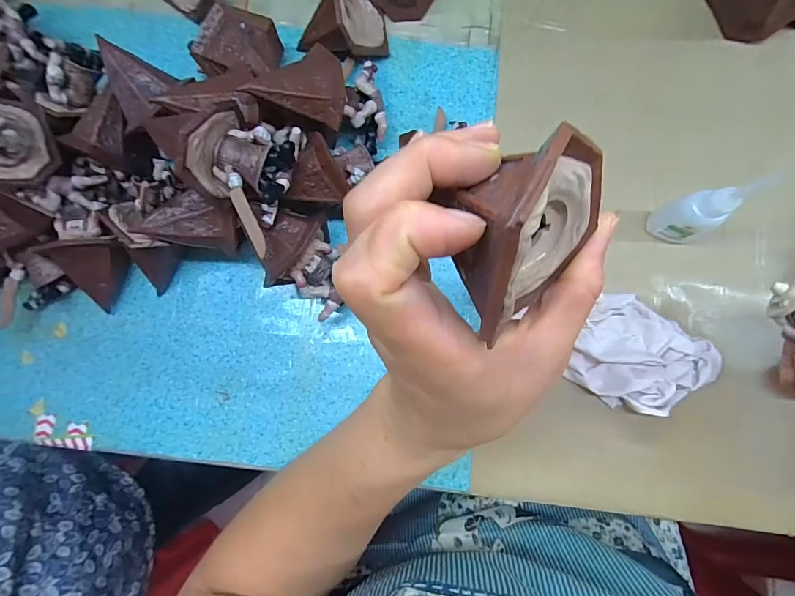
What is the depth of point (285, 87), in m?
0.274
